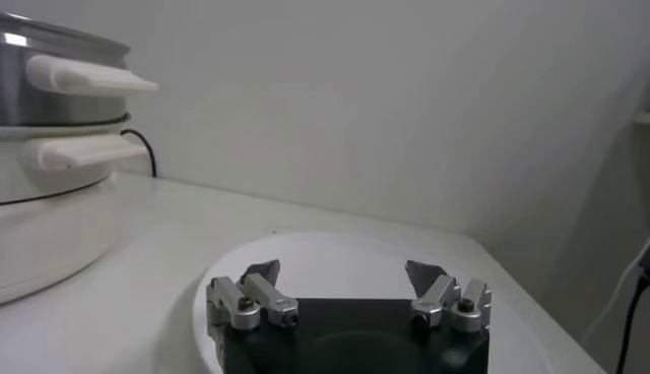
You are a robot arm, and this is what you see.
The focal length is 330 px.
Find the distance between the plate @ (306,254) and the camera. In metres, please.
Measured from the camera, the plate @ (306,254) is 0.421m away.

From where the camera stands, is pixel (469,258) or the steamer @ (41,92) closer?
Comparing how far pixel (469,258) and the steamer @ (41,92) are from the camera, the nearer is the steamer @ (41,92).

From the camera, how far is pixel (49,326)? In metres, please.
The camera is separated from pixel (49,326) by 0.259m.

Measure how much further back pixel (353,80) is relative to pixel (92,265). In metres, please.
Along the viewing axis, pixel (353,80) lies beyond pixel (92,265) by 0.245m.

